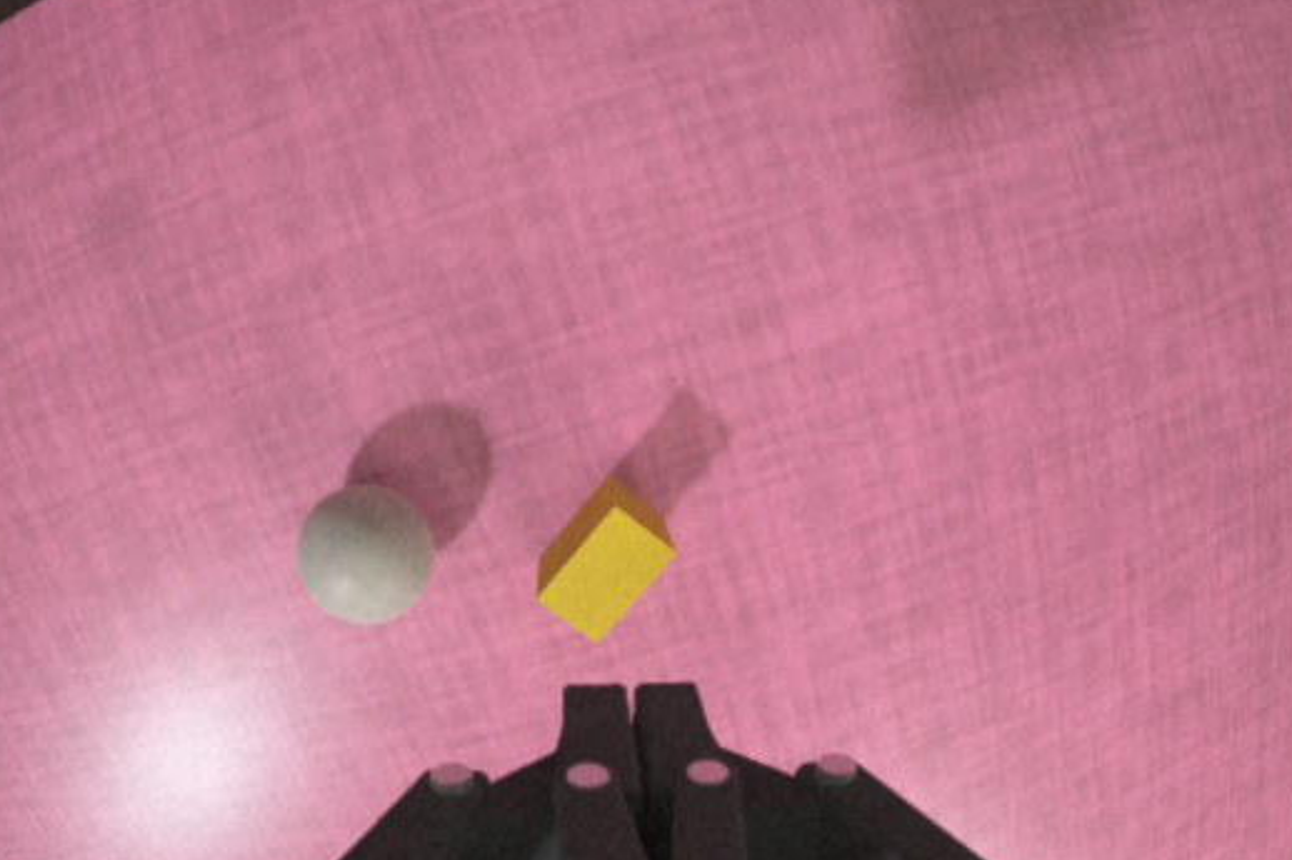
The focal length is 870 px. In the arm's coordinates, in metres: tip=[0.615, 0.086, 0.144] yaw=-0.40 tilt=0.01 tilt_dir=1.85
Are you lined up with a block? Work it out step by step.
Block: pixel (603, 558)
Spot straight below the gripper: (597, 529)
Error right in the picture ≈ 0.001 m
Error up in the picture ≈ -0.008 m
Picture right, in the arm's axes = (cos(yaw), sin(yaw)) = (cos(-0.40), sin(-0.40)) = (0.921, -0.389)
Picture up, in the arm's axes = (-sin(yaw), cos(yaw)) = (0.389, 0.921)
Move = error right × picture right + error up × picture up = 0.001 × (0.921, -0.389) + (-0.008) × (0.389, 0.921) = (-0.002, -0.008) m
Goal = tip + move = (0.615, 0.086) + (-0.002, -0.008) = (0.613, 0.078) m
Length of the move = √((-0.002)² + (-0.008)²) = 0.008 m
Lined up (within 0.02 m)? 0.008 < 0.02, so yes
